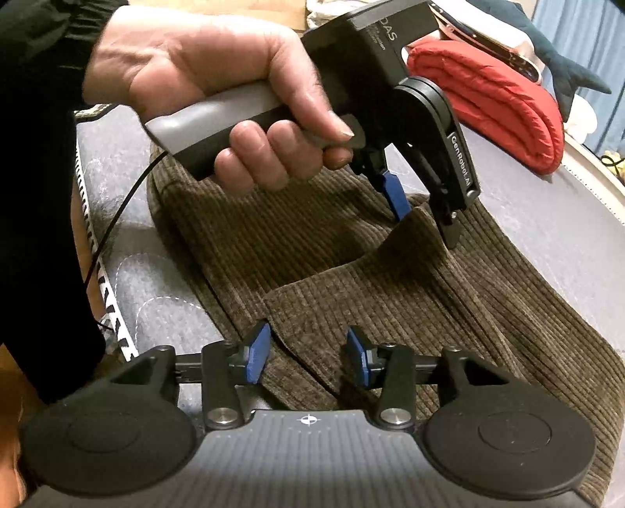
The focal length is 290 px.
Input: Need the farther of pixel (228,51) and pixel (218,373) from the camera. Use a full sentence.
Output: In this photo, of pixel (228,51) and pixel (218,373), the more distant one is pixel (228,51).
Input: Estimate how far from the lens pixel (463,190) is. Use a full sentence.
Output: Pixel (463,190) has a depth from the camera of 15.1 centimeters.
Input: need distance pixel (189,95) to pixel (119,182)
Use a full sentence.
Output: Pixel (189,95) and pixel (119,182) are 21.2 centimeters apart.
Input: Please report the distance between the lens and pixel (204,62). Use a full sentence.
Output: Pixel (204,62) appears at a camera distance of 10.9 centimeters.
